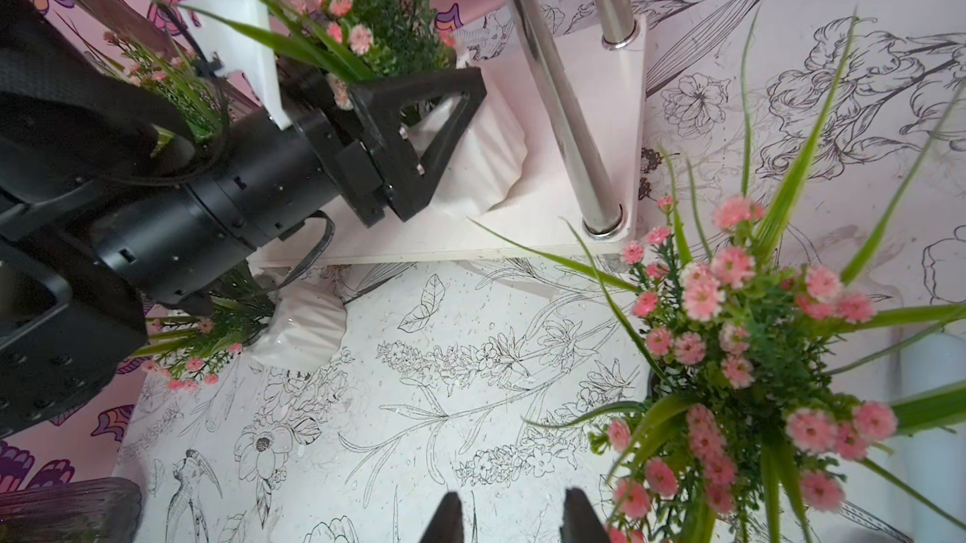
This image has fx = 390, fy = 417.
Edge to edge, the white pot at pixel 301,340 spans 7.8 cm.
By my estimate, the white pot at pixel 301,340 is 40.6 cm from the camera.
